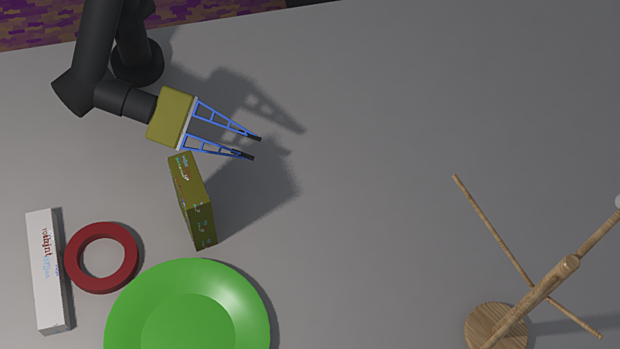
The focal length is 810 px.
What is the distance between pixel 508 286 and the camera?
52.16 inches

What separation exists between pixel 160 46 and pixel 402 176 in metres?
0.51

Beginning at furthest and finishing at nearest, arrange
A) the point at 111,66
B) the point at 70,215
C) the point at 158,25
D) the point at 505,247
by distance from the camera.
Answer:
the point at 158,25
the point at 111,66
the point at 70,215
the point at 505,247

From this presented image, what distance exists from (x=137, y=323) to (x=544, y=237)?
0.69 meters

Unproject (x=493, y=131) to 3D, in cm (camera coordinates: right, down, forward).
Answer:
(33.0, -7.6, 144.5)

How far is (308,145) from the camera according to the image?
1417 millimetres

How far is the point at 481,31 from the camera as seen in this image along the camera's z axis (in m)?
1.54

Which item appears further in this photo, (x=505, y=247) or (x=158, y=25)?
(x=158, y=25)

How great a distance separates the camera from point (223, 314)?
4.197 feet

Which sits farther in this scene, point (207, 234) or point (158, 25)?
point (158, 25)

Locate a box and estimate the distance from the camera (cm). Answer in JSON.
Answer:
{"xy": [47, 272], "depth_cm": 125.6}

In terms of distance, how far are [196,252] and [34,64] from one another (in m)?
0.47

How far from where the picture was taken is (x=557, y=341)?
50.79 inches

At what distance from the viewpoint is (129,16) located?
1280mm

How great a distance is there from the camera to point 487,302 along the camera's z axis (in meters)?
1.30

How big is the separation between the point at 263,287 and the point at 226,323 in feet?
0.28

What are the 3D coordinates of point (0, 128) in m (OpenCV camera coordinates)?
(-0.539, -0.080, 1.403)

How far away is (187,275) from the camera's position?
4.245ft
